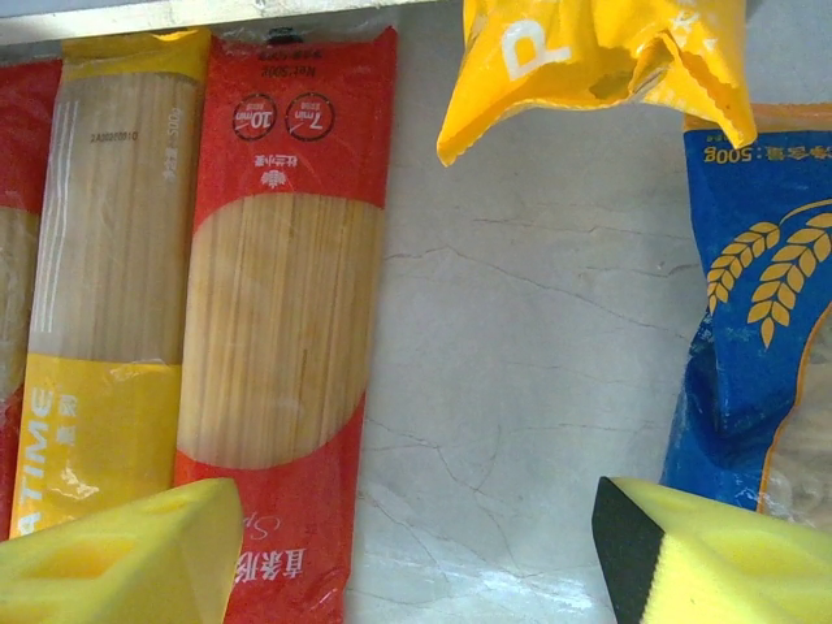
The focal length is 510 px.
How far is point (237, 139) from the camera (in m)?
0.214
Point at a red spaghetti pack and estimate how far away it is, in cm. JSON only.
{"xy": [299, 113], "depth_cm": 20.8}
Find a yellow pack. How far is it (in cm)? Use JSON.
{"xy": [576, 55], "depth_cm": 11.5}
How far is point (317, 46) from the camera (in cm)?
21.4
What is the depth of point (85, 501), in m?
0.220
